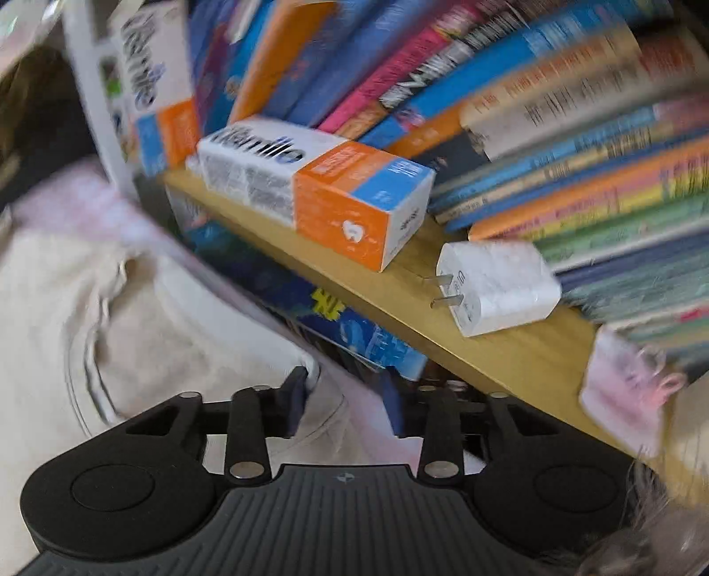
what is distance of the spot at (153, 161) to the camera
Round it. 0.23 m.
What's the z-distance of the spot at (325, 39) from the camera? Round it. 0.15 m.
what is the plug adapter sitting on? it's sitting on a light wooden shelf in front of a row of books.
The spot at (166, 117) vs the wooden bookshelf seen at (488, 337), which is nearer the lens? The wooden bookshelf seen at (488, 337).
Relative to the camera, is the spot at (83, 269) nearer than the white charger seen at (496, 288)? Nope.
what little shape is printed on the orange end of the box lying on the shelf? there's a small white heart printed on it.
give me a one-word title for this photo bookshelf
